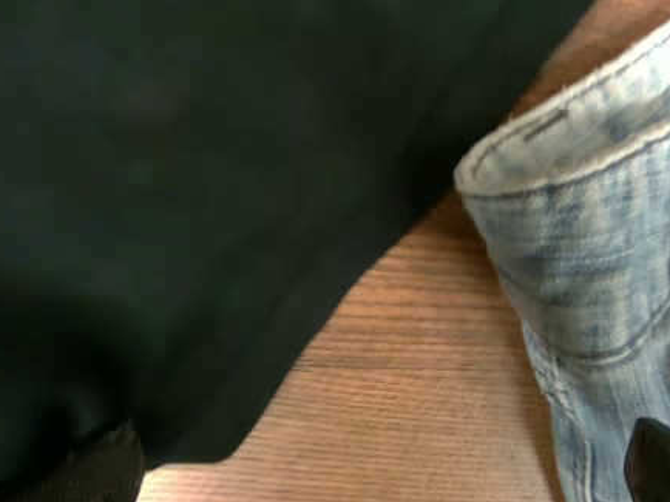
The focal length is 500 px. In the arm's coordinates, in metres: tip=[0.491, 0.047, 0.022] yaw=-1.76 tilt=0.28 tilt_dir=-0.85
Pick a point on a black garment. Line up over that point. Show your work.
Black garment: pixel (176, 147)
Spot straight below the gripper: (362, 369)
Offset right in the picture ≈ -0.039 m
Offset up in the picture ≈ 0.054 m
Picture right, in the arm's axes = (cos(yaw), sin(yaw)) = (cos(-1.76), sin(-1.76)) = (-0.188, -0.982)
Picture up, in the arm's axes = (-sin(yaw), cos(yaw)) = (0.982, -0.188)
Move = offset right × picture right + offset up × picture up = -0.039 × (-0.188, -0.982) + 0.054 × (0.982, -0.188) = (0.060, 0.028) m
Goal = tip + move = (0.491, 0.047) + (0.060, 0.028) = (0.551, 0.075) m
Distance to move = √(0.060² + 0.028²) = 0.066 m
Already lined up (within 0.02 m)? 0.066 ≥ 0.02, so no
